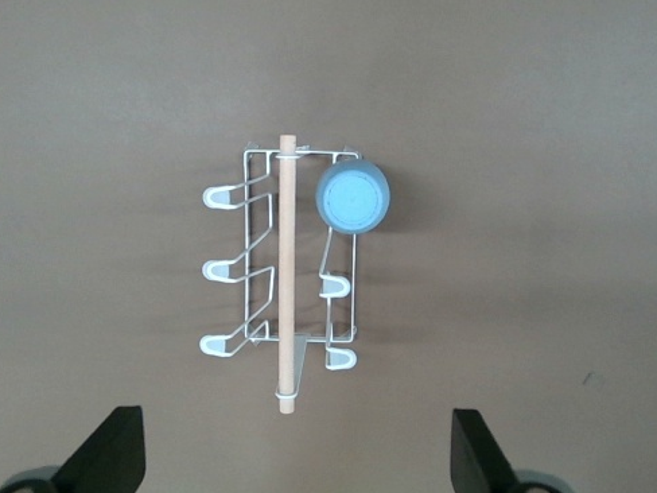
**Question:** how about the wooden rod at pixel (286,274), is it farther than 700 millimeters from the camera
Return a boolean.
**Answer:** False

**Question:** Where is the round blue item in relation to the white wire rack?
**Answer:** It is on the upper right part of the rack.

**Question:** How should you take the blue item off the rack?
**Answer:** Grip it gently around its sides and ease it off its prong without pulling the rack along.

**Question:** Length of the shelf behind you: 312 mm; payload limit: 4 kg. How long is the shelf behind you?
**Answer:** The shelf behind you is 312 mm long.

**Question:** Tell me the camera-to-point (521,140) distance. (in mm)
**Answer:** 601 millimeters

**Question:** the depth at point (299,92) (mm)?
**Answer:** 598 millimeters

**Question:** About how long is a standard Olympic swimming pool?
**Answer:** 50 metres

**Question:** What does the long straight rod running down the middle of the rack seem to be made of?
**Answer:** Wood

